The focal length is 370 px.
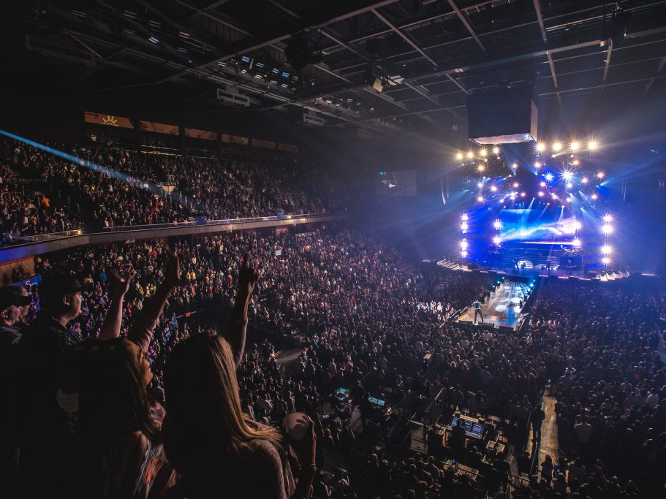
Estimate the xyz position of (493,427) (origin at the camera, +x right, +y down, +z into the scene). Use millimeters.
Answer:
(4167, 4621, 9540)

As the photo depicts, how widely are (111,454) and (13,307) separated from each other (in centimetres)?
172

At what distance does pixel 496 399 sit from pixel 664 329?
1013cm

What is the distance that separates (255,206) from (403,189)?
17.4m

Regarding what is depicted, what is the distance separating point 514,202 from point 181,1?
1078 inches

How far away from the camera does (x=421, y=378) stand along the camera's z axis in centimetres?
1094

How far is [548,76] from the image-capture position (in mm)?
14514

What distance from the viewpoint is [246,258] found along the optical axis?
2.09 meters

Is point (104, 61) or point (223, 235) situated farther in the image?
point (223, 235)

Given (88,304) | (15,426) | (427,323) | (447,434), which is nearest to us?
(15,426)

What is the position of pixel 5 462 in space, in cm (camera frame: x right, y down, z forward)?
(-212, 138, 241)

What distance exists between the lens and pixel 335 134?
109ft

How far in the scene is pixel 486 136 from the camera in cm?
1240

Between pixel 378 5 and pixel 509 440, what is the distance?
11128 millimetres

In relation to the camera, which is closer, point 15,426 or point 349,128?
point 15,426

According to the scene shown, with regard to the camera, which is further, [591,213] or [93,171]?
[591,213]

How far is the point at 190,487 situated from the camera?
1.28 meters

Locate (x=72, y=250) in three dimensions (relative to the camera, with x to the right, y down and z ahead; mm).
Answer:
(-10775, 59, 15340)

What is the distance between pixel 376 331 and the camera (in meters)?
14.7

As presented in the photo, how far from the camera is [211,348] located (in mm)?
1265

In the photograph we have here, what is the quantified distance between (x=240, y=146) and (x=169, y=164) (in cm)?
700

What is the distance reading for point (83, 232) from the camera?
1501cm

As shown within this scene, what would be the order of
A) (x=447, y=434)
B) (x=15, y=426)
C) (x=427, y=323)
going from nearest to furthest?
(x=15, y=426)
(x=447, y=434)
(x=427, y=323)
